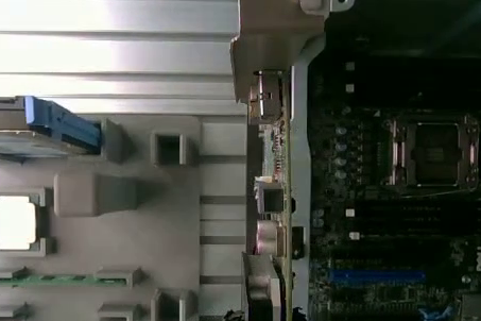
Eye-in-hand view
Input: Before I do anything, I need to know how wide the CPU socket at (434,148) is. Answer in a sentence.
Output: To grasp the CPU socket at (434,148), the gripper must open about 8.6 cm.
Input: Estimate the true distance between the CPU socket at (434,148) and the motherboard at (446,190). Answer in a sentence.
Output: The actual distance between the CPU socket at (434,148) and the motherboard at (446,190) is close to 4.2 cm.
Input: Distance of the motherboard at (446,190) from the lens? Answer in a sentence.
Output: The distance between the lens and the motherboard at (446,190) is 40.0 cm.
